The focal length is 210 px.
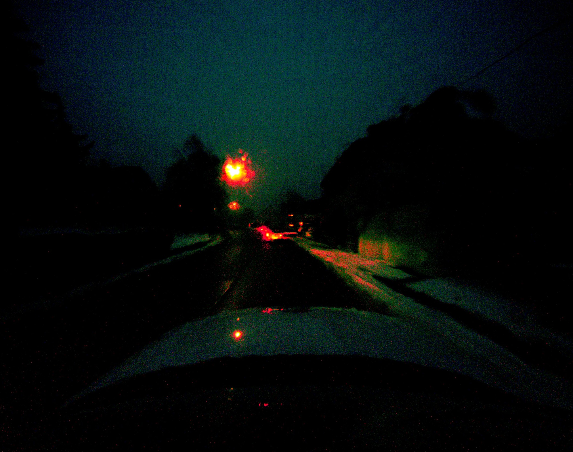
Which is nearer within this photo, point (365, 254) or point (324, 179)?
point (365, 254)

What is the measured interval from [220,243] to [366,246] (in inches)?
502

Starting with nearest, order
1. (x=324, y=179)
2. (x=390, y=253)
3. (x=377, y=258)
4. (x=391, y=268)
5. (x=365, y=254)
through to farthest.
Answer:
(x=391, y=268) < (x=390, y=253) < (x=377, y=258) < (x=365, y=254) < (x=324, y=179)

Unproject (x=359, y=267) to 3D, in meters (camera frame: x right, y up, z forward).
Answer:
(2.48, -1.51, 7.72)

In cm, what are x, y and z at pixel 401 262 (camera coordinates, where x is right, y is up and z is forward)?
(400, -135, 770)

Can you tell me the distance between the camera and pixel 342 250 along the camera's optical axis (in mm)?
12458

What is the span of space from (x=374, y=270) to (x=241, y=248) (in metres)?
9.63

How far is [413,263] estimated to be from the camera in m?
7.01

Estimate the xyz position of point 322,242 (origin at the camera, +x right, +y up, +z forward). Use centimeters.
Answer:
(260, -140, 1763)

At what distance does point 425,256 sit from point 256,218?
68.5 metres

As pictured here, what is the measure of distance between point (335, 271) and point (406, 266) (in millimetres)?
2588

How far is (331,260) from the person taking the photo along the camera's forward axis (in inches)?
356

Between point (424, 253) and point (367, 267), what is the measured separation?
1862 millimetres

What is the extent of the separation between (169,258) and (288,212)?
50.8 metres

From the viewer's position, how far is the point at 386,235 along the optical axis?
8.63m

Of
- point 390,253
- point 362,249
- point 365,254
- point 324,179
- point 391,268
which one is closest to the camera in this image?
point 391,268

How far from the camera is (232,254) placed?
11.9 metres

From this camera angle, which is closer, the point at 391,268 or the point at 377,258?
the point at 391,268

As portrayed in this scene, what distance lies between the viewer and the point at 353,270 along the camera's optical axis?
703 centimetres

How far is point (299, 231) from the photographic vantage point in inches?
1167

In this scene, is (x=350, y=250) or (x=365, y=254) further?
(x=350, y=250)

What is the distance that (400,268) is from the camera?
7.02 m

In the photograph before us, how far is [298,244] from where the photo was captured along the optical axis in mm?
17246
